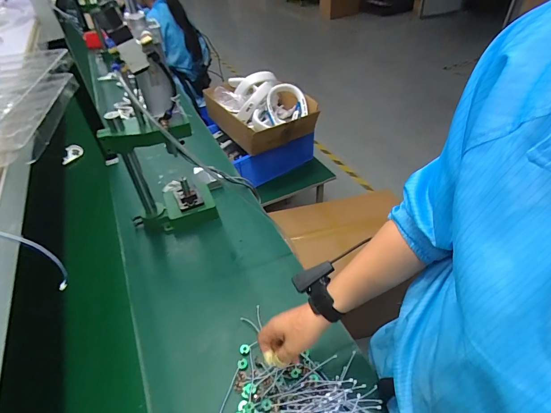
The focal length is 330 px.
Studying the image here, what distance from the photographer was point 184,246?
0.868 m

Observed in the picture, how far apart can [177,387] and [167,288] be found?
0.217 m

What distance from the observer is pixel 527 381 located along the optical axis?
22.8 cm

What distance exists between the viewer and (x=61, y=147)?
48.06 inches

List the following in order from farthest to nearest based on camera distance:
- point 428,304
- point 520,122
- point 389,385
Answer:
1. point 389,385
2. point 428,304
3. point 520,122

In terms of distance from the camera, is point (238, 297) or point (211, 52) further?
point (211, 52)

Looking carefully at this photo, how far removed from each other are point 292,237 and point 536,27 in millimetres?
1031

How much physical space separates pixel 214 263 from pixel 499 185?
67.5cm

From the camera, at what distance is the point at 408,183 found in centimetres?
42.8

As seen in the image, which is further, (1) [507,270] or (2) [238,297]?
(2) [238,297]

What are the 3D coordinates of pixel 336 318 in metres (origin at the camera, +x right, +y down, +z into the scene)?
(0.092, 0.169, 0.498)

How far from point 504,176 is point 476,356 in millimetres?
138

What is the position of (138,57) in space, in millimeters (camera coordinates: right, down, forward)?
(-256, -279, 619)

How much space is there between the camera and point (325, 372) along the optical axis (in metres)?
0.598

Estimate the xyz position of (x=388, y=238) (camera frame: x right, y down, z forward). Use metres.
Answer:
(0.162, 0.046, 0.470)

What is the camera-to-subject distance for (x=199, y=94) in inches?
88.81

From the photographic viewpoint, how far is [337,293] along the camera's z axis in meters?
0.487

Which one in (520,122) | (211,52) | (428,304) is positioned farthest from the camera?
(211,52)

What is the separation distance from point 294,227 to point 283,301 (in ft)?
1.801

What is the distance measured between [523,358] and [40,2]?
1.183 m

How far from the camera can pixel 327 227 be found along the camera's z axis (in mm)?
1236

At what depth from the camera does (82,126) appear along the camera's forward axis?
1164 mm
